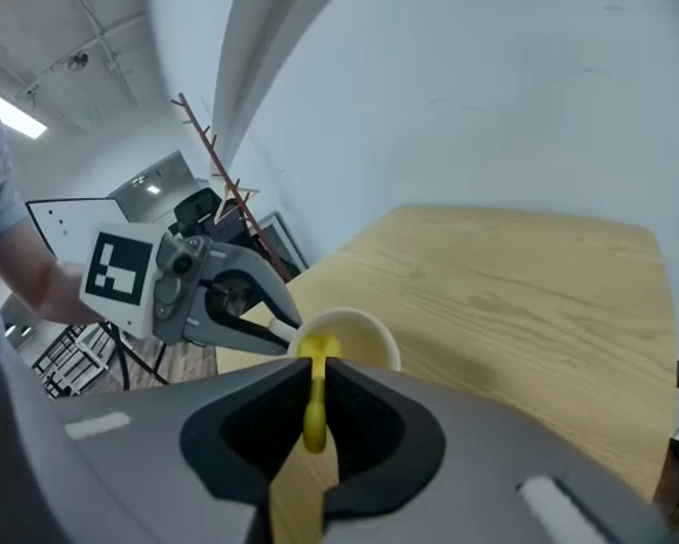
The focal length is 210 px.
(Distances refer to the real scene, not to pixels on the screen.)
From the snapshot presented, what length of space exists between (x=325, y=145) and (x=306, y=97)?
0.579ft

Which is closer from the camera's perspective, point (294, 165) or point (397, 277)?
point (397, 277)

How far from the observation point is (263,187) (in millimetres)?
1428

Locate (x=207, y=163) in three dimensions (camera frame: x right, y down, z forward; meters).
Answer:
(-1.661, -1.371, 2.112)

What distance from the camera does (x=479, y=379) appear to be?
0.583ft

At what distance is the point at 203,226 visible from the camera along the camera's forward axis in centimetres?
108.3

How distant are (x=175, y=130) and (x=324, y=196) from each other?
10.049ft

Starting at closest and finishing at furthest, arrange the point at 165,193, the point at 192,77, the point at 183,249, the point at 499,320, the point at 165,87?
the point at 183,249 → the point at 499,320 → the point at 192,77 → the point at 165,87 → the point at 165,193

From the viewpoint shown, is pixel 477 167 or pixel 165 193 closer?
pixel 477 167

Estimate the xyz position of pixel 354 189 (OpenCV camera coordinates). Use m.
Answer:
(0.057, -0.294, 0.707)

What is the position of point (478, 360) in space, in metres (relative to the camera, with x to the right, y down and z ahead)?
(0.146, 0.093, 0.193)

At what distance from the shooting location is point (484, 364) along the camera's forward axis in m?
0.187

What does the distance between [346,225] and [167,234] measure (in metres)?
0.818

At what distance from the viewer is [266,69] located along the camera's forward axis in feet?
1.783

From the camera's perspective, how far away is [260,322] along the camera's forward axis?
0.381m

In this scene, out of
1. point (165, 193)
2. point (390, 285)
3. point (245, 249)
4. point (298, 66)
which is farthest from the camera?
point (165, 193)

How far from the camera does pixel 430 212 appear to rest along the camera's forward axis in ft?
1.584

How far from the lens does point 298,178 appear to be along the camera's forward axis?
3.127 feet

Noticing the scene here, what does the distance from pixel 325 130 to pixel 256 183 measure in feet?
3.697

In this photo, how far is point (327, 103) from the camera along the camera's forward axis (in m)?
0.511

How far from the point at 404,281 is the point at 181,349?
254.9 cm

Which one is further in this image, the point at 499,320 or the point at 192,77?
the point at 192,77

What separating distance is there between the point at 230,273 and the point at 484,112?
1.559 ft
